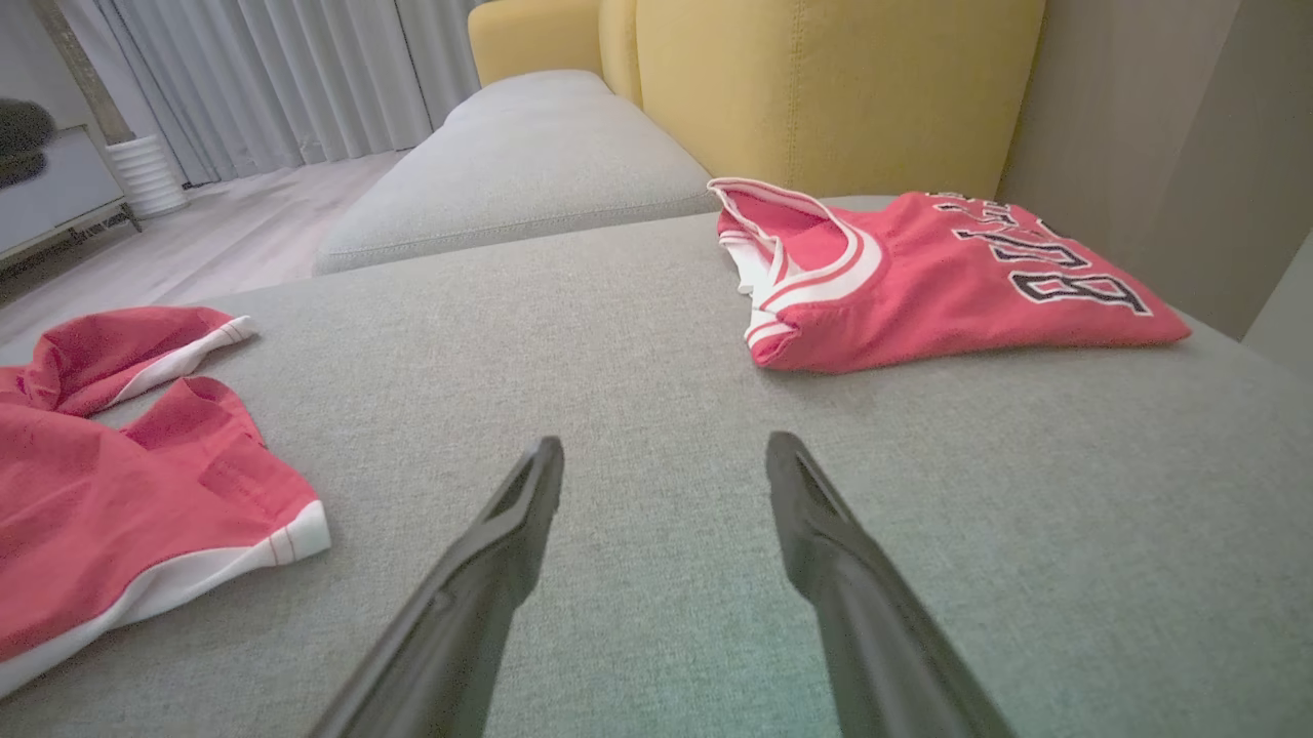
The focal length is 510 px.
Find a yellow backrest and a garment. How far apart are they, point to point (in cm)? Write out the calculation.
Yellow backrest: at (823, 95), depth ≈ 53.8 cm
Garment: at (941, 275), depth ≈ 24.7 cm
Offset in the image plane ≈ 27.5 cm
Depth offset = 53.8 − 24.7 = 29.1 cm
Distance = √(offset in the image plane² + depth offset²) = √(27.5² + 29.1²) = 40.0 cm
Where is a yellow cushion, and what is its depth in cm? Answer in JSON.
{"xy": [618, 29], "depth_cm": 159.1}
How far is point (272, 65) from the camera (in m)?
2.966
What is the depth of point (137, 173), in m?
2.489
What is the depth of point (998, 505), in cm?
18.3
